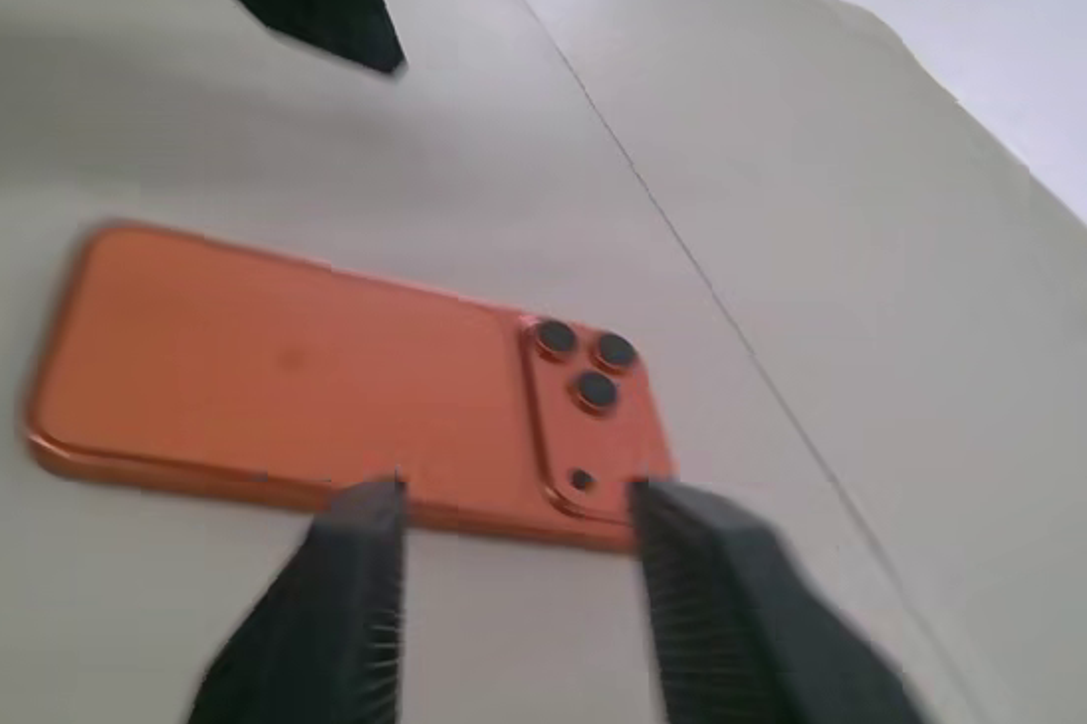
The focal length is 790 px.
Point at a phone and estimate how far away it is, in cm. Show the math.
Position in the image: (544, 429)
Opposite edges: (48, 341), (664, 443)
Span in the image = √((664 - 48)² + (443 - 341)²) = 624 px
Physical span ≈ 16.3 cm
Distance = focal length × physical span / span in the image = 790 × 16.3 / 624 = 20.6 cm
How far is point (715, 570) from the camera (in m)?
0.072
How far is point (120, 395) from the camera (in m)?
0.176
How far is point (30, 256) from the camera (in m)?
0.200
